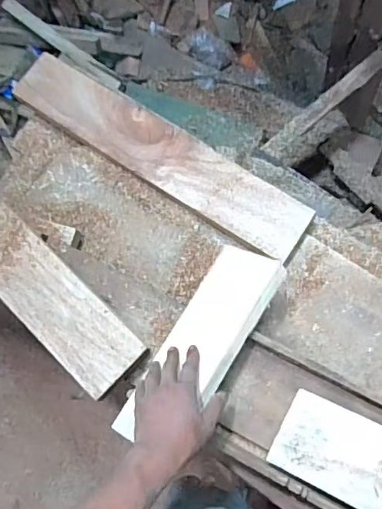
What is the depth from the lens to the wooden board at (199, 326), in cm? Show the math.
Edges: (251, 251), (130, 440)
True span parallel to the image plane ≈ 31.4 cm
Span in the image = √((251 - 130)² + (440 - 251)²) = 224 px
Focal length ≈ 510 px
Depth = focal length × true span / span in the image = 510 × 31.4 / 224 = 71.5 cm
